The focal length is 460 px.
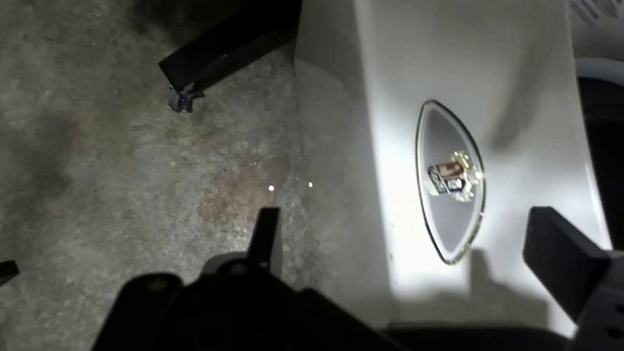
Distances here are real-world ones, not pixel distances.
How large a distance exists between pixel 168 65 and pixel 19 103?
16.22 inches

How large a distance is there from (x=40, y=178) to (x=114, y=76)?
300 mm

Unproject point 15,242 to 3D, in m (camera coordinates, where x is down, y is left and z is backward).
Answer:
(0.155, 0.680, -1.064)

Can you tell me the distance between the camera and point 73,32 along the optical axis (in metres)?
1.155

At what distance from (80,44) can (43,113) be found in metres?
0.193

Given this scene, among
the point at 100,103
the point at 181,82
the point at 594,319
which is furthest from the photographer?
the point at 100,103

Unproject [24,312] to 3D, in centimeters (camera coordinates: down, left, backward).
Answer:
(30.7, 64.8, -104.4)

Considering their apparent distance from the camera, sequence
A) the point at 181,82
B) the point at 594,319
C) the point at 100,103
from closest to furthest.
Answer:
1. the point at 594,319
2. the point at 181,82
3. the point at 100,103

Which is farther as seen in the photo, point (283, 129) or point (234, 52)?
point (283, 129)

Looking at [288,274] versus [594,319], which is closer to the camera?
[594,319]

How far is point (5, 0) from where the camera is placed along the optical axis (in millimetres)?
1154

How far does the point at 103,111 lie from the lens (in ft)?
3.706

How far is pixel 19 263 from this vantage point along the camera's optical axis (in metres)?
1.058

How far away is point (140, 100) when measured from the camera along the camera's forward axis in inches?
44.93

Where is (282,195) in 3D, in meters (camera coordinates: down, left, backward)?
(0.049, 0.072, -1.126)

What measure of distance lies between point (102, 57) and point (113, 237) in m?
0.450

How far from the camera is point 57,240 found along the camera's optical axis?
1072mm

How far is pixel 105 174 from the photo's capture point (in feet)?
3.625

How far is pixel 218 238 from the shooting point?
1.099 m

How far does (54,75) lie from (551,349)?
1.277 meters

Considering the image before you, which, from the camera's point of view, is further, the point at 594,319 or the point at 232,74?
the point at 232,74

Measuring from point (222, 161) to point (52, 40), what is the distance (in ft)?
1.722

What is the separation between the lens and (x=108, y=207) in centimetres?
109.3
